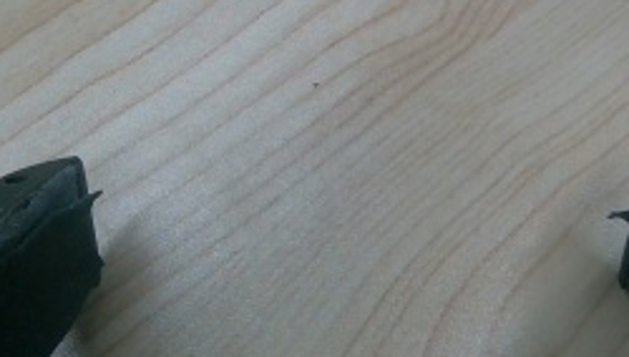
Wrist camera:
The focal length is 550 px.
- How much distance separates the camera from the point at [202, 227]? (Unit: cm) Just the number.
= 9.9
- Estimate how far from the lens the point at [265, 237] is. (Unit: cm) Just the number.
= 9.9
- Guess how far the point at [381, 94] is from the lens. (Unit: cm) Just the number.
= 11.1
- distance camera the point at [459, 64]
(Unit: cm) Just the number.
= 11.4
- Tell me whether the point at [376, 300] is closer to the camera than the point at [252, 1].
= Yes.
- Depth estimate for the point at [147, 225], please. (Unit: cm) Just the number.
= 10.0
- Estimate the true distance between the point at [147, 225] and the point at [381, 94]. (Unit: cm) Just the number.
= 5.2
